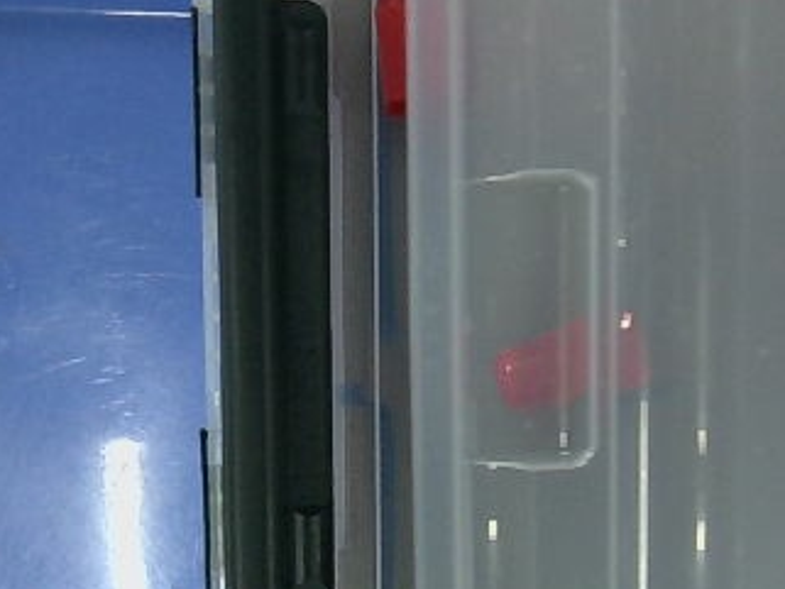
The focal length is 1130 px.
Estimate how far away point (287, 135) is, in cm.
32.2
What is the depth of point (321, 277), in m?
0.329
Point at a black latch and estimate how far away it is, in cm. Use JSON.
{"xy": [267, 40], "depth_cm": 31.5}
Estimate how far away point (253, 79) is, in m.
0.315
